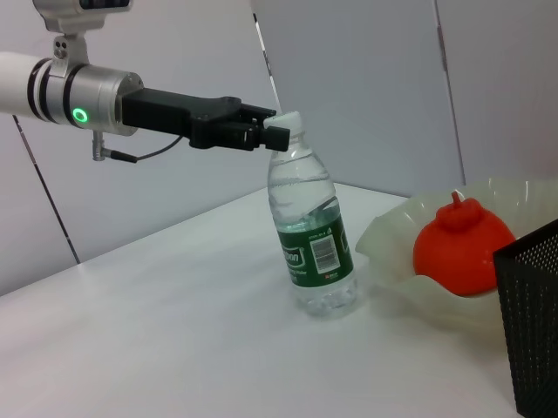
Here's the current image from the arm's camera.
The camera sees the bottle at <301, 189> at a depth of 45 cm.
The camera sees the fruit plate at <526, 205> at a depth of 51 cm.
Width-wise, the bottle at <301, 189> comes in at 6 cm.
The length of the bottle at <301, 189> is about 18 cm.
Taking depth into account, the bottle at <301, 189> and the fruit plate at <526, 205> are 23 cm apart.
